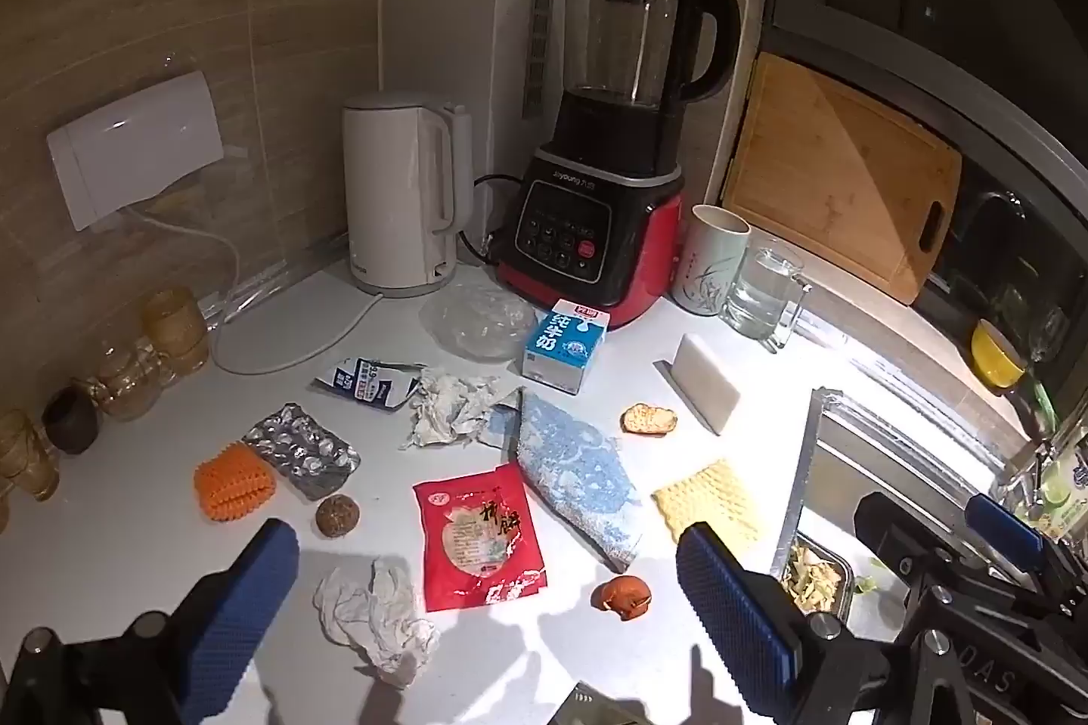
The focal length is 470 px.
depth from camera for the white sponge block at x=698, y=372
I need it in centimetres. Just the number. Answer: 45.9
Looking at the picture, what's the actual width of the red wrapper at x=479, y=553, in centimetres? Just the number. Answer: 8.7
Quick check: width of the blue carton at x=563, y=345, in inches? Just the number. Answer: 2.6
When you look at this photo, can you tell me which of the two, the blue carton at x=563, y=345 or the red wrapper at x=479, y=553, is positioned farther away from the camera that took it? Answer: blue carton
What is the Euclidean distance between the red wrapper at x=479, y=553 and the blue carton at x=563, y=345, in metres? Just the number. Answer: 0.228
